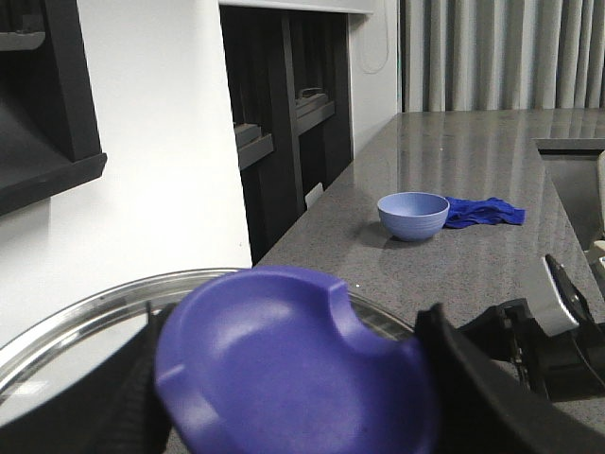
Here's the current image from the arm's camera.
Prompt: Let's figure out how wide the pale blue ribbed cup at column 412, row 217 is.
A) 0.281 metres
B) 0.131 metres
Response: B

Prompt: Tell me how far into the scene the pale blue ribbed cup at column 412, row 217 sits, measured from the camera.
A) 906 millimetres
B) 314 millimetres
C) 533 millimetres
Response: A

